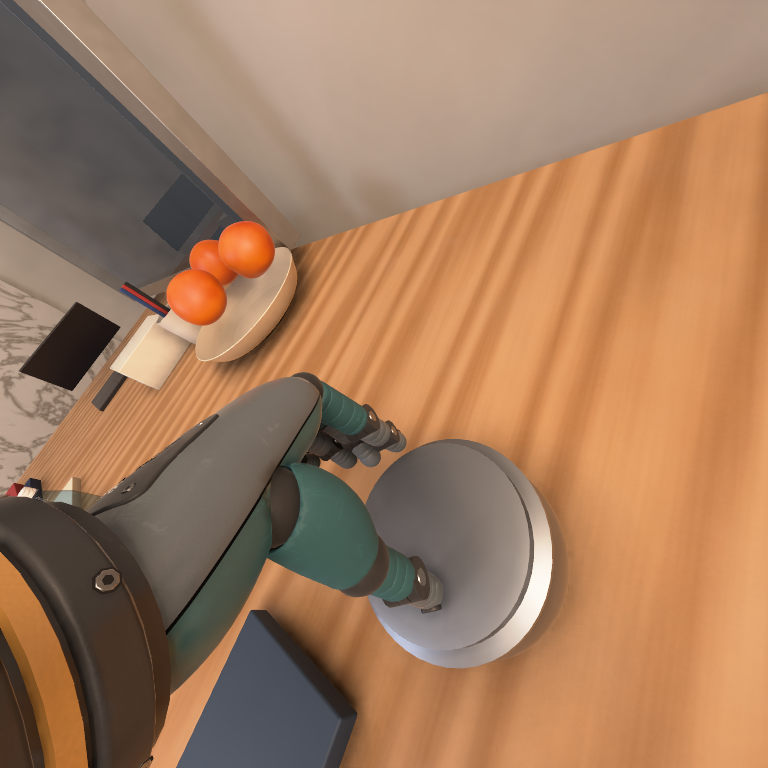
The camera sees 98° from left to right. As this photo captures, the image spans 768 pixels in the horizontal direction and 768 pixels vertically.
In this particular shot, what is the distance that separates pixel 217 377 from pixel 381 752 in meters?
0.59

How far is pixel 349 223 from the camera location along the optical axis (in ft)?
2.49

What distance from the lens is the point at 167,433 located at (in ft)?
2.11

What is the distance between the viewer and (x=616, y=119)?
1.339 feet

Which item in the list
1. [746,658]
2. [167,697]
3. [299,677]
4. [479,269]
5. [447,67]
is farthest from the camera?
[447,67]

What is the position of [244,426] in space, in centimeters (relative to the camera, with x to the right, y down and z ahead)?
(-4.1, 1.2, 9.7)

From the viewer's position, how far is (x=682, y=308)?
0.749ft

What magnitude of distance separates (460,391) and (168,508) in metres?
0.26

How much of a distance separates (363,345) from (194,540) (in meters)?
0.36

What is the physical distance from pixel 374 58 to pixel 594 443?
0.56 m

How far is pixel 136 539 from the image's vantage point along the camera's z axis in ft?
0.21

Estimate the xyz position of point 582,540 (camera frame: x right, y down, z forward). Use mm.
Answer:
(118, 93, 198)

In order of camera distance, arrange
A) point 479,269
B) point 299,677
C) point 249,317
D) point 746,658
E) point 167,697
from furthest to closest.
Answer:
point 249,317 > point 479,269 > point 299,677 > point 746,658 > point 167,697

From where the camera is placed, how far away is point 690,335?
0.22 m

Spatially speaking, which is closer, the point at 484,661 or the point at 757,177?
the point at 484,661

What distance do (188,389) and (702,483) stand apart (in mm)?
775

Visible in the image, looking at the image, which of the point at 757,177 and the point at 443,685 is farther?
the point at 757,177

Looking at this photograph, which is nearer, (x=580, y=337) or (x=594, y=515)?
(x=594, y=515)

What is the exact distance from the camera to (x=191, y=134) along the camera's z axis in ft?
1.69

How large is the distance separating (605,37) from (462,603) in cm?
54.4

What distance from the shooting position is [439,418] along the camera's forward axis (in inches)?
11.76

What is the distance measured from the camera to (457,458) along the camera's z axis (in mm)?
190

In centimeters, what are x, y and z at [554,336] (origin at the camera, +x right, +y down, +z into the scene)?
(14.0, -3.9, 27.3)
